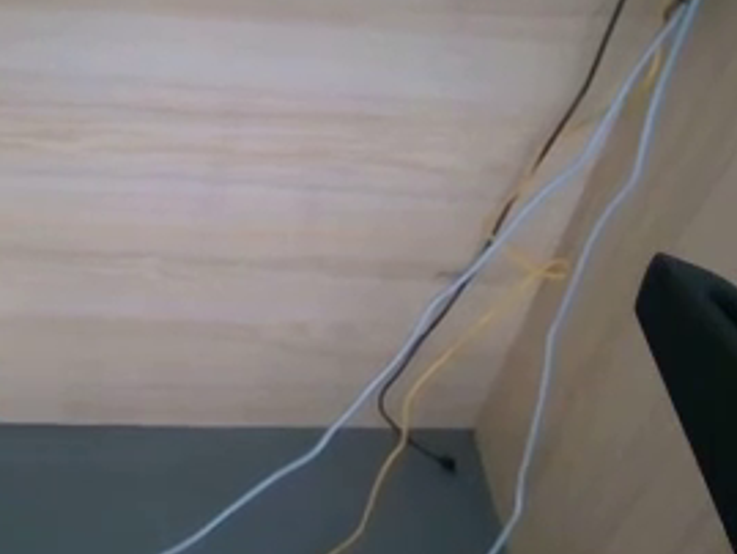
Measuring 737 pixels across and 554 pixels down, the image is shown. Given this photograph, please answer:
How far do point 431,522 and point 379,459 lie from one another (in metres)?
0.107

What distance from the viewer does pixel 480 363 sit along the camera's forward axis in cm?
125.6

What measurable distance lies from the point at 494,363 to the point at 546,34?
1.552ft

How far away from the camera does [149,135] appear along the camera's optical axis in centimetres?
93.2

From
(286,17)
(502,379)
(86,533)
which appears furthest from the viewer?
(502,379)

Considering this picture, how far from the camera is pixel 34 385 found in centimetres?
113.7

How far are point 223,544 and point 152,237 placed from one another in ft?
1.314

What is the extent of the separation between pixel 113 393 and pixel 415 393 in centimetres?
40.3

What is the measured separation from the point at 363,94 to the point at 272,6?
0.133 metres

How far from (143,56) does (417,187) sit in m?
0.330

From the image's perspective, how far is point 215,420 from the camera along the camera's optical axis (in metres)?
1.248

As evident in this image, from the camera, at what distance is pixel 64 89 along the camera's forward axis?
0.876 meters

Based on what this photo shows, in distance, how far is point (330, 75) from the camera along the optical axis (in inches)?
36.44

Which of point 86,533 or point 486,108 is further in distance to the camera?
point 86,533

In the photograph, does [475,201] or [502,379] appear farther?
[502,379]

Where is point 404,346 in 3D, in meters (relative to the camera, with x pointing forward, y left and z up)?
(1.210, -0.042, -0.094)

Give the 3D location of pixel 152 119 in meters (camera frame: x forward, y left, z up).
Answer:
(0.920, 0.217, 0.155)

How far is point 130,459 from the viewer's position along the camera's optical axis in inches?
46.64

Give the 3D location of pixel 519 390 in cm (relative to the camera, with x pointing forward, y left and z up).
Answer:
(120.6, -18.4, -14.7)

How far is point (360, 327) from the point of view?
1.173 m

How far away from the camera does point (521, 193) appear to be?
106.5 cm

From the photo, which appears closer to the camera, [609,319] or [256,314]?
[609,319]

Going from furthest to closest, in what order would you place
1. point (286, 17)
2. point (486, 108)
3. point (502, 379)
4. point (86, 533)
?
1. point (502, 379)
2. point (86, 533)
3. point (486, 108)
4. point (286, 17)
